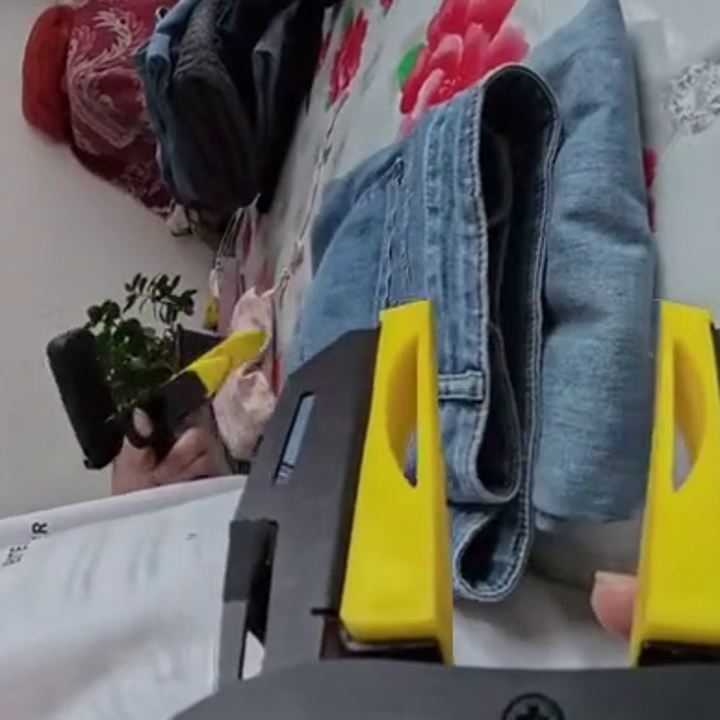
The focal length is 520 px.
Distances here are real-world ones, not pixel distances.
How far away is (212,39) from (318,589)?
863mm

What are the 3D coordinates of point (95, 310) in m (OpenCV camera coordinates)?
(-0.677, -0.110, 1.270)

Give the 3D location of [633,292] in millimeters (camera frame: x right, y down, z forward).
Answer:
(91, -22, 155)

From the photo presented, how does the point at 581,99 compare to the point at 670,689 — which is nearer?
the point at 670,689

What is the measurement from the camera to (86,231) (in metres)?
1.575

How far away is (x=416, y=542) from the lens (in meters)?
0.073

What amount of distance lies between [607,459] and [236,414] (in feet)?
2.648

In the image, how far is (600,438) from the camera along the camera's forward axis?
15.4cm

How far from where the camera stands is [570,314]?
0.172m

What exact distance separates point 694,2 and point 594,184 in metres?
0.091

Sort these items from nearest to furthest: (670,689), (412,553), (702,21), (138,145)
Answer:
1. (670,689)
2. (412,553)
3. (702,21)
4. (138,145)

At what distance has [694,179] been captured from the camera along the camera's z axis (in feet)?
0.493

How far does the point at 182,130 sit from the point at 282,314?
34.3cm

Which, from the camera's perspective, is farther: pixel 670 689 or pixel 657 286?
pixel 657 286

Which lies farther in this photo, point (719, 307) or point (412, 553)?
point (719, 307)

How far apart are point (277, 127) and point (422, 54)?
0.534 m

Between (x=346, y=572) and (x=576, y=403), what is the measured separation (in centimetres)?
11.7

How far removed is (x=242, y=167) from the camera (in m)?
0.887

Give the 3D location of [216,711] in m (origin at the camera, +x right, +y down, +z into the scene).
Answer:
(-0.019, 0.040, 0.054)

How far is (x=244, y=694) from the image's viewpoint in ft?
0.180

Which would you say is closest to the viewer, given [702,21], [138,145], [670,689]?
[670,689]

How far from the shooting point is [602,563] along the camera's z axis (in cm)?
19.3

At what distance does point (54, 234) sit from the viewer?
154.2cm
